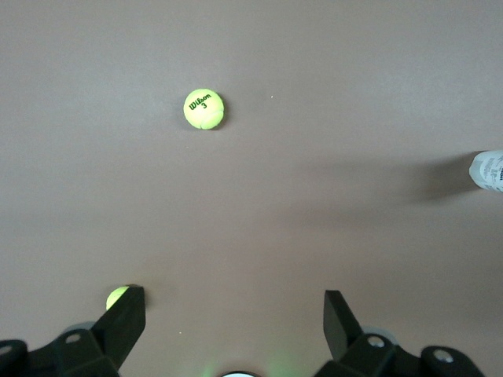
Could you tell me the width of the ball located at (x=203, y=107)? No need to be exact. Don't use digits.
Answer: Seven centimetres
What's the camera's distance to the ball located at (x=203, y=107)? No need to be exact. Don't use digits.
Answer: Fifty centimetres
